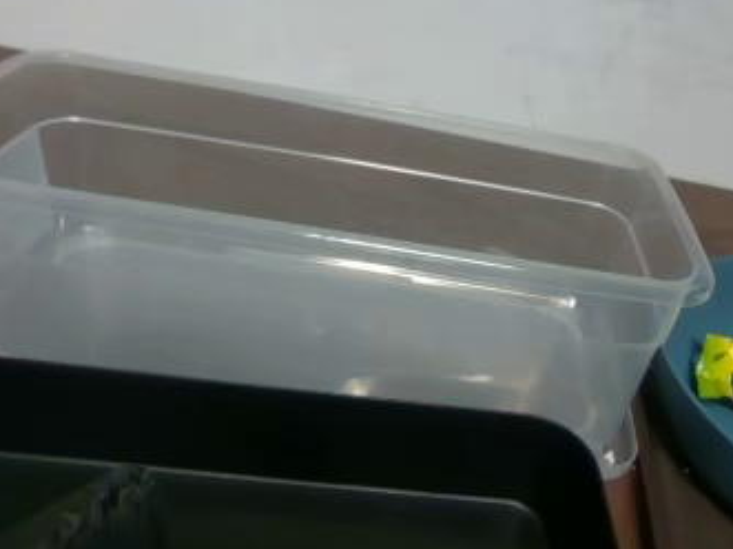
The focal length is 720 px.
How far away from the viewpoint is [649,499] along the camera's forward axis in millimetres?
299

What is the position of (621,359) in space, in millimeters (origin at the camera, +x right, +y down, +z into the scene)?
(100, 34, 274)

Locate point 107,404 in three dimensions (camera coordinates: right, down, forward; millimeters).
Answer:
(-95, 48, 285)

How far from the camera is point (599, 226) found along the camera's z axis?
0.373 m

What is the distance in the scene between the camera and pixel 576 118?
1.906 ft

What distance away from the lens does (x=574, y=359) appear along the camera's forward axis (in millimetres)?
277

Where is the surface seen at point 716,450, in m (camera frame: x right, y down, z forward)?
(0.143, 0.073, 0.281)

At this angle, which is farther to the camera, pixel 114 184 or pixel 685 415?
pixel 114 184

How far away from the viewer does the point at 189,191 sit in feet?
1.309

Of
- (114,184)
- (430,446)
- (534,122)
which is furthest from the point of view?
(534,122)

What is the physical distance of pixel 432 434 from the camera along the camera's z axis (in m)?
0.284

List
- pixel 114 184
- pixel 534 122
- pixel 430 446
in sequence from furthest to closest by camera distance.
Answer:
pixel 534 122 > pixel 114 184 > pixel 430 446

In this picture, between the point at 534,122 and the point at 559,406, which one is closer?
the point at 559,406

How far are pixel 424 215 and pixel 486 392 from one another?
0.402 feet

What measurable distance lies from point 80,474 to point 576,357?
195 millimetres

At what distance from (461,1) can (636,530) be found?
41.6 centimetres

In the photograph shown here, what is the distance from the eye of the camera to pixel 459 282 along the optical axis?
26.4 cm

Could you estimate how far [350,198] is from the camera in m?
0.386

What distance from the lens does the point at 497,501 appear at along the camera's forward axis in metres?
0.294

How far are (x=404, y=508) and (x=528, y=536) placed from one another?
0.165 ft

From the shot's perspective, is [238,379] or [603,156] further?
[603,156]

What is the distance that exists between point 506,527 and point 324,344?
0.337 feet

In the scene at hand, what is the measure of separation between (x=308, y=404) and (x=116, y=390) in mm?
71
